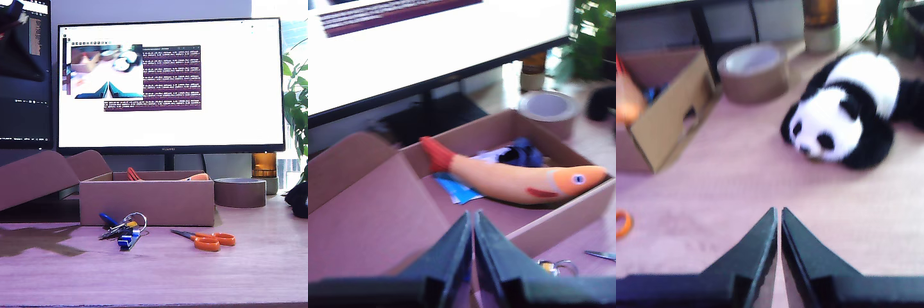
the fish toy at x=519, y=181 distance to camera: 0.372 m
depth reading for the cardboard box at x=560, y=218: 0.317 m
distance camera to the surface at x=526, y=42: 0.516 m
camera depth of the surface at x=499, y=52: 0.499 m
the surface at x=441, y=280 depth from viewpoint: 0.074 m
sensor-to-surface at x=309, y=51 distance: 0.360 m
